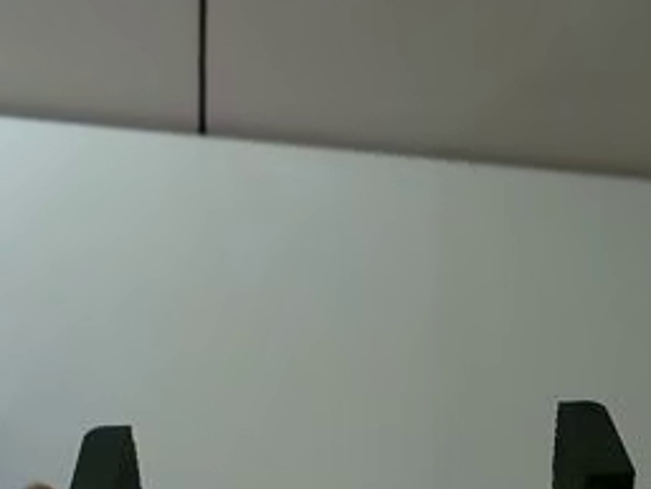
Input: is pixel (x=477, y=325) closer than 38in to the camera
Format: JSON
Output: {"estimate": true}
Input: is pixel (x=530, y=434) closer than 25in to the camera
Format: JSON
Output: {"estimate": true}
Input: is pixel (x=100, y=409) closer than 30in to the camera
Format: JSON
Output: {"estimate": true}
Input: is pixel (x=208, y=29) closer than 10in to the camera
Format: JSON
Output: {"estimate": false}
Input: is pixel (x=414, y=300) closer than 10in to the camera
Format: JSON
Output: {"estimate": false}
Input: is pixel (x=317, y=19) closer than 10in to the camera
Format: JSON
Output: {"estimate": false}
